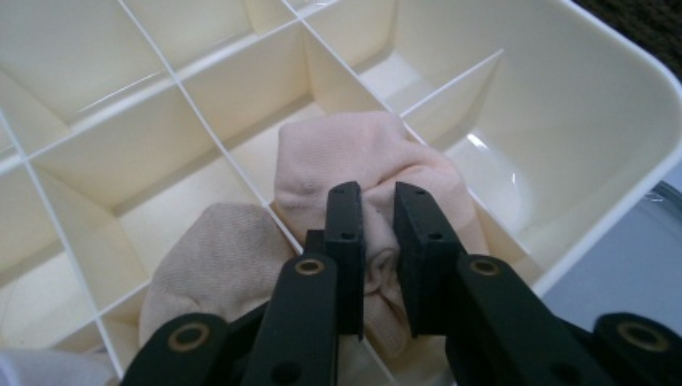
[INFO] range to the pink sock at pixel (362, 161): 96 mm.
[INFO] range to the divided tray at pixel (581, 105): 127 mm.
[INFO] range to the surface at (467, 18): 149 mm.
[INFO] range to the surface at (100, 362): 97 mm.
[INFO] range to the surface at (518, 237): 155 mm.
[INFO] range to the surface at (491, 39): 144 mm.
